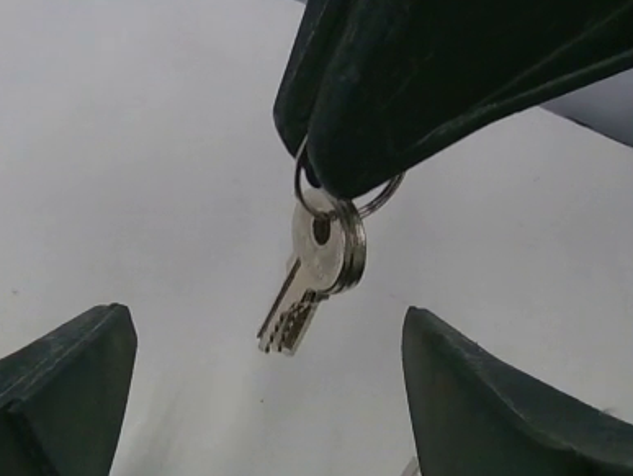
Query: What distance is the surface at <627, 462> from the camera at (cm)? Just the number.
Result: 6.3
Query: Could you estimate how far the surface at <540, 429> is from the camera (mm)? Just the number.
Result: 79
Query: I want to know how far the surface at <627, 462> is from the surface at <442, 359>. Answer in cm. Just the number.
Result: 4.8
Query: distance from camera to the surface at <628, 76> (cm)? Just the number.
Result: 60.4
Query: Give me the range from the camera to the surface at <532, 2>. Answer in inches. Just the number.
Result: 3.8
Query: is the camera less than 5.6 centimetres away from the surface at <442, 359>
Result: No
